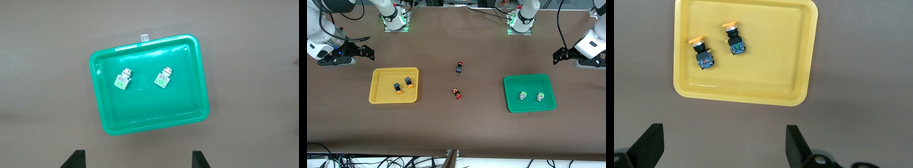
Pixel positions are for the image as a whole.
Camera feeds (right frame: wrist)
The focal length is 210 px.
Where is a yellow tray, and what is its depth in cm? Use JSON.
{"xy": [783, 59], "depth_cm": 53.2}
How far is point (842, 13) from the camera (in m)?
0.506
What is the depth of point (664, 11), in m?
0.522
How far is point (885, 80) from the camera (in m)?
0.531
